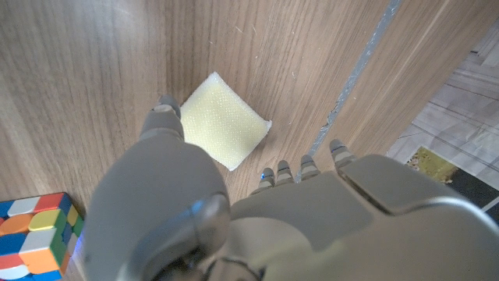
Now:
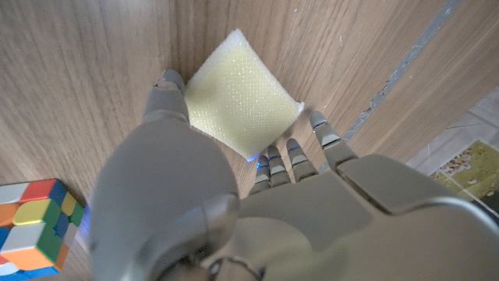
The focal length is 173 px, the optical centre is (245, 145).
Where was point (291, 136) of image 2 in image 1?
[265, 147]
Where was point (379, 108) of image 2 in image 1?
[335, 123]
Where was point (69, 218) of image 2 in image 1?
[72, 228]
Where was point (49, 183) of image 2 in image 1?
[58, 195]
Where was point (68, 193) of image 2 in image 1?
[72, 206]
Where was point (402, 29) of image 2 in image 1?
[338, 65]
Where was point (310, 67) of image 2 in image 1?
[273, 94]
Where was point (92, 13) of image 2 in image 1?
[111, 65]
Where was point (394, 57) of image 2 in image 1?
[337, 84]
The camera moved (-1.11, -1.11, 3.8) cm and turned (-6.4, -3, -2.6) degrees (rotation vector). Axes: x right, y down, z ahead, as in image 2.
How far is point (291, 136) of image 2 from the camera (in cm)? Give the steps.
Same point in image 1: (265, 147)
Lens distortion: small
Corrected for the turn = (265, 147) rotated by (6.4, 3, 2.6) degrees = (275, 129)
Parallax in x = 275 − 291 = -16 px
Pixels from centre = 275 − 245 = 30 px
Depth = (focal length × move right − pixels from centre × move ahead) / parallax = (173 × (-1.11) − 30 × 3.8) / (-16) = (-192.03 − 114) / (-16) = -306.03 / (-16) = 19.1 cm
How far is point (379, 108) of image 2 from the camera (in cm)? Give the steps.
Same point in image 1: (335, 123)
Lens distortion: small
Corrected for the turn = (335, 123) rotated by (6.4, 3, 2.6) degrees = (350, 107)
Parallax in x = 350 − 379 = -29 px
Pixels from centre = 350 − 245 = 105 px
Depth = (focal length × move right − pixels from centre × move ahead) / parallax = (173 × (-1.11) − 105 × 3.8) / (-29) = (-192.03 − 399) / (-29) = -591.03 / (-29) = 20.4 cm
